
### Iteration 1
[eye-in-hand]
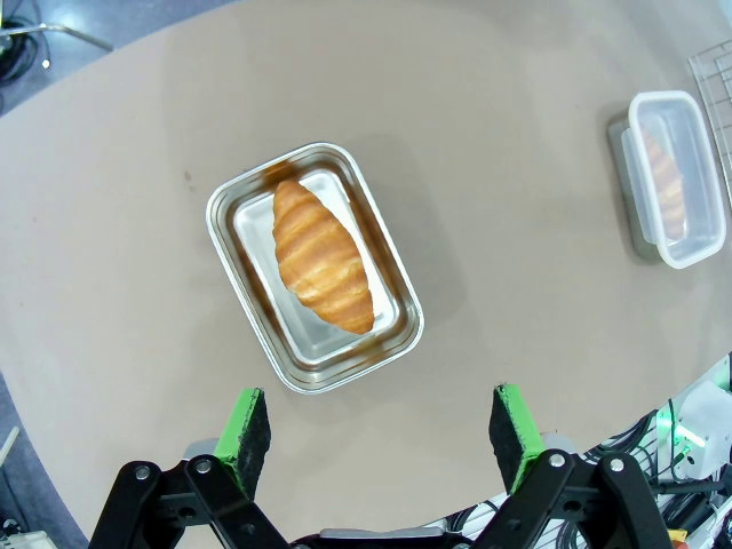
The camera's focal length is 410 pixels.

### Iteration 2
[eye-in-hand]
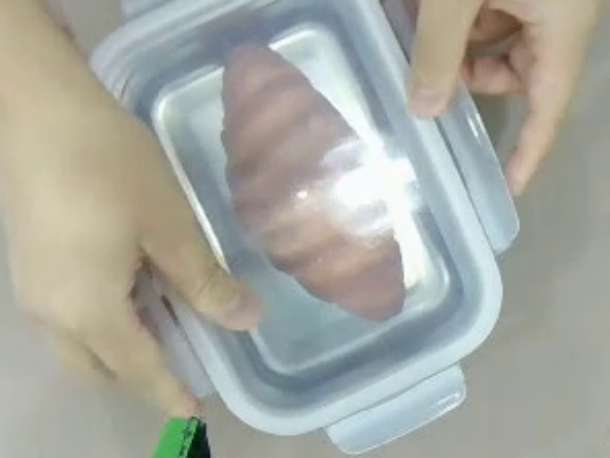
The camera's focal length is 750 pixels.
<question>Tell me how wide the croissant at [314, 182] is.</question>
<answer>61 mm</answer>
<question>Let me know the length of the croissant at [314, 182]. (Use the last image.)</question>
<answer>130 mm</answer>
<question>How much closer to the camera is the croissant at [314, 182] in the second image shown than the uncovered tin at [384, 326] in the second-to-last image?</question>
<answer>55 mm</answer>
